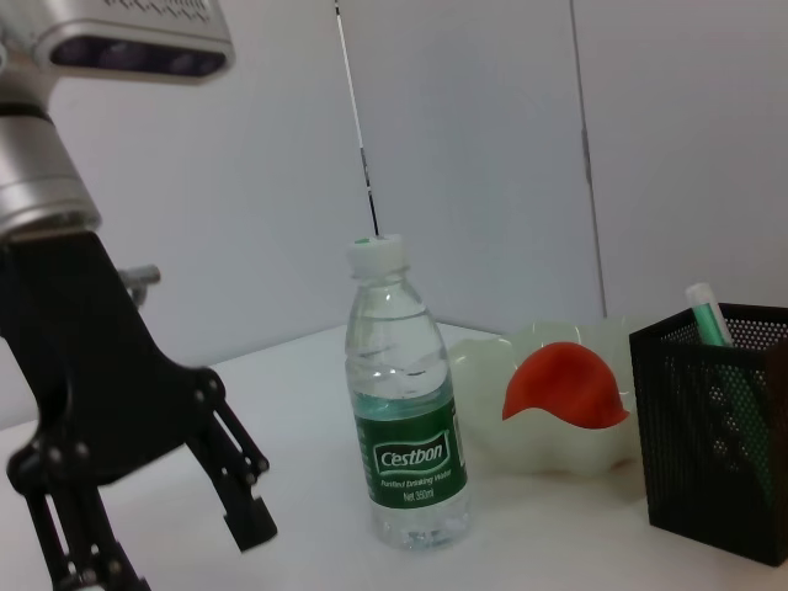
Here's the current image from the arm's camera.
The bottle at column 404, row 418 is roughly 5.7 cm across.
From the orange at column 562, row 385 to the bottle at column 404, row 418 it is 14.2 cm.
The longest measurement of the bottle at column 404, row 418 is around 17.7 cm.
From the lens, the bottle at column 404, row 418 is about 40.6 cm away.
